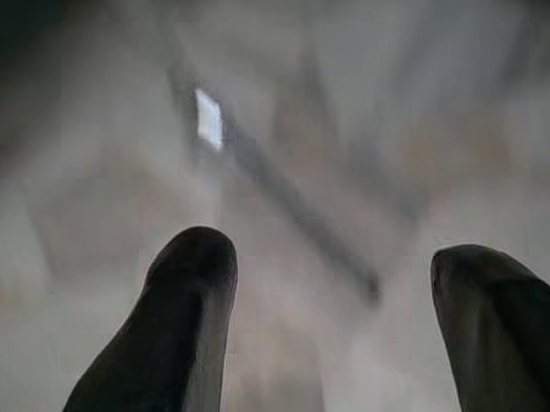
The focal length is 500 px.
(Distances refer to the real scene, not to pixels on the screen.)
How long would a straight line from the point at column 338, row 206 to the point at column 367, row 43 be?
Approximately 12.9 in
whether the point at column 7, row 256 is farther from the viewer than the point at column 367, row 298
Yes
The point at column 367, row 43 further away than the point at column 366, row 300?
Yes
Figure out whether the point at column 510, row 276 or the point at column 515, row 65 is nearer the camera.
The point at column 510, row 276
